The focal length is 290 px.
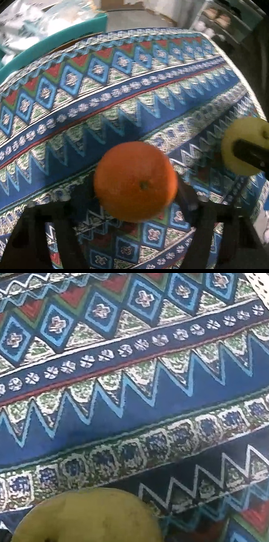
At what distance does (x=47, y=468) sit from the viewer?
176 mm

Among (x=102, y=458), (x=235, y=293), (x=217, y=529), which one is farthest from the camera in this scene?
(x=235, y=293)

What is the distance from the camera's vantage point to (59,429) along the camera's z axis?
18.9 centimetres

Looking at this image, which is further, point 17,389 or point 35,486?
point 17,389

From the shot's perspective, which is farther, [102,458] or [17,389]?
[17,389]

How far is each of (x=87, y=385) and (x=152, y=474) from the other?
77 mm

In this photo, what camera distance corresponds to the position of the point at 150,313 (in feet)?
0.740

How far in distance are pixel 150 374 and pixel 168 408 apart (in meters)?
0.029

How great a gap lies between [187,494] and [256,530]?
0.158ft

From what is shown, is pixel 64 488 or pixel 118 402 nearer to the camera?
pixel 64 488

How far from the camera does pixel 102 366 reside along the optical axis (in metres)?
0.209

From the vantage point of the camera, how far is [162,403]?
19.4 cm

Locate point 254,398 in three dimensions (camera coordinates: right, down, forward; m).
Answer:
(0.081, -0.009, 0.186)

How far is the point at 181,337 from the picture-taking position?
21.6 cm

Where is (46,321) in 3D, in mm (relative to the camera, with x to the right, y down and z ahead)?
(-69, -72, 224)

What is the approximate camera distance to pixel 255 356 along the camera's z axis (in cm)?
19.8

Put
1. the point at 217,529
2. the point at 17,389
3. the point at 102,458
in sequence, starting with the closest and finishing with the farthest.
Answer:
the point at 217,529 → the point at 102,458 → the point at 17,389

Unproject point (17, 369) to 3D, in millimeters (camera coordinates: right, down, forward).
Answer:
(-88, -32, 210)

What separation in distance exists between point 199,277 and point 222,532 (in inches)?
7.95

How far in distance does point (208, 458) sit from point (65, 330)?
14.3 cm

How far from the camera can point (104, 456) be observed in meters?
0.179

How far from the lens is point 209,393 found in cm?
19.3

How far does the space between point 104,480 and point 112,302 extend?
0.143 meters
